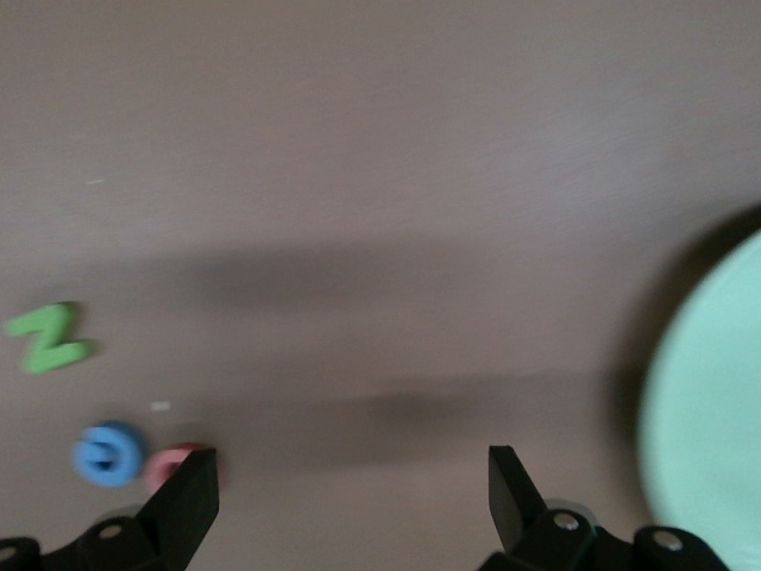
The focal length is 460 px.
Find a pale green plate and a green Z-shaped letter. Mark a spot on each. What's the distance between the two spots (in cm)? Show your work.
Pale green plate: at (702, 399), depth ≈ 20.1 cm
Green Z-shaped letter: at (51, 321), depth ≈ 22.1 cm
Offset across the image ≈ 30.3 cm
Depth offset = 22.1 - 20.1 = 2.0 cm
Total distance = √(offset across the image² + depth offset²) = √(30.3² + 2.0²) = 30.4 cm
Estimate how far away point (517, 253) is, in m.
0.207
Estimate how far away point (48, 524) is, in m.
0.245
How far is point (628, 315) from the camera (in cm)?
20.5
